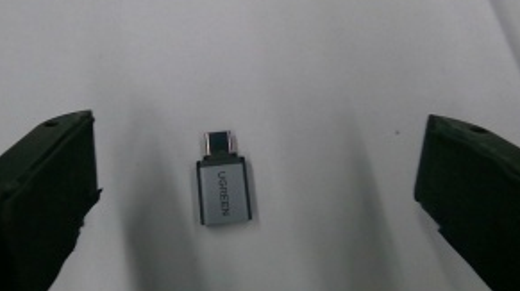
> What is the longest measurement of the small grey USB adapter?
Approx. 2.7 centimeters
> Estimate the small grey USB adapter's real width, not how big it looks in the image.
Approx. 1.3 centimeters
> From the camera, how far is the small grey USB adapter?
Approx. 11.0 centimeters
